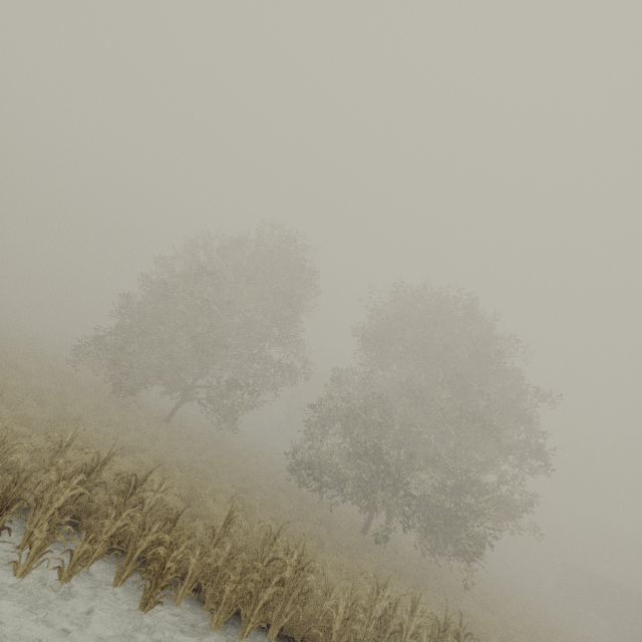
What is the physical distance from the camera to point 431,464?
19.2m

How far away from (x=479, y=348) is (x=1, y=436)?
2233cm

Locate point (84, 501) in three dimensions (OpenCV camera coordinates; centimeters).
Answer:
(-538, 410, 730)

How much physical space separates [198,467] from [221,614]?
35.6 feet

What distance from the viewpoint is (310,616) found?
8.19 metres

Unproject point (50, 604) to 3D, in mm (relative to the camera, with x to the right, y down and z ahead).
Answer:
(-4622, 4845, 5488)

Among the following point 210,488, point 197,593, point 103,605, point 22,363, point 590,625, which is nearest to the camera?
point 103,605

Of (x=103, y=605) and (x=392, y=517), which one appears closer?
(x=103, y=605)

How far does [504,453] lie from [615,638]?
1275 inches

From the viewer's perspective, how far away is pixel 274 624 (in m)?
7.20

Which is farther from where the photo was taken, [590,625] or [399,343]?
[590,625]

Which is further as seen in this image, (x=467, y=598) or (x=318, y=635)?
(x=467, y=598)

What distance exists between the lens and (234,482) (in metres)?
17.0

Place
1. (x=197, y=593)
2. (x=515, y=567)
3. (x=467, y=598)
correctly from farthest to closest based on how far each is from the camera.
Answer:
1. (x=515, y=567)
2. (x=467, y=598)
3. (x=197, y=593)

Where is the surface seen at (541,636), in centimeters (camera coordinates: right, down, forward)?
(1298, 1860, 1892)

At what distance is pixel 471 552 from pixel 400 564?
5171 millimetres

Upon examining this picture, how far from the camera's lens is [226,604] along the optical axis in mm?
6637

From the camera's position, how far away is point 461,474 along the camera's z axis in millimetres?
17656

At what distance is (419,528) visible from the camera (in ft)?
60.7

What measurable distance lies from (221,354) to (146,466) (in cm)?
1624
